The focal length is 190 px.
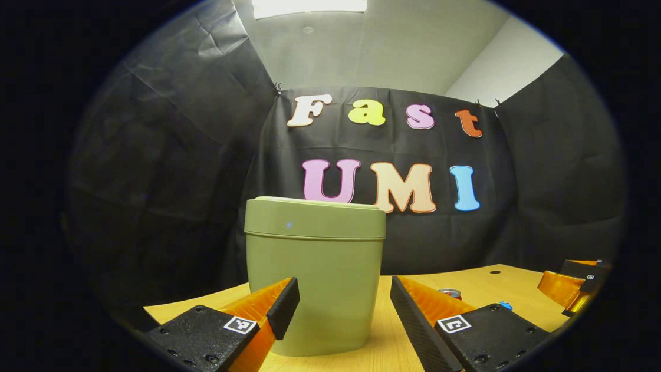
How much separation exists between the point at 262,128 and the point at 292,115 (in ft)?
0.670

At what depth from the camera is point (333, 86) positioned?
110.9 centimetres

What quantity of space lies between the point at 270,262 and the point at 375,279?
5.38 inches

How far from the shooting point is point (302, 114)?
105.3 cm

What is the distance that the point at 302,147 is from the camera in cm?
99.4

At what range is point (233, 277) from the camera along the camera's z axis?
0.747m

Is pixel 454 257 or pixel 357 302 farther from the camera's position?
pixel 454 257

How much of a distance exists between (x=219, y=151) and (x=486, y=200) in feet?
4.424

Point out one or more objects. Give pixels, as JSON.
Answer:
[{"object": "wooden desktop", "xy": [382, 364]}]

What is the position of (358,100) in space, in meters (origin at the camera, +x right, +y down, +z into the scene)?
(0.166, -0.612, 1.048)

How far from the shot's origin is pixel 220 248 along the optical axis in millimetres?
726

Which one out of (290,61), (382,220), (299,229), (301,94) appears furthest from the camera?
(290,61)

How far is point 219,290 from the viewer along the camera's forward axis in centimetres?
64.3

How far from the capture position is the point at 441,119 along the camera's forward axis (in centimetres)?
94.5

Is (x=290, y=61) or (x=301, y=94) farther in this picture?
(x=290, y=61)

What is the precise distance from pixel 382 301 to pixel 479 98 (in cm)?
198.9

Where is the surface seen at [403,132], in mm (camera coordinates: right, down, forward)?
(402, -346, 956)

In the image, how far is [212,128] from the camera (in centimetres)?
61.7
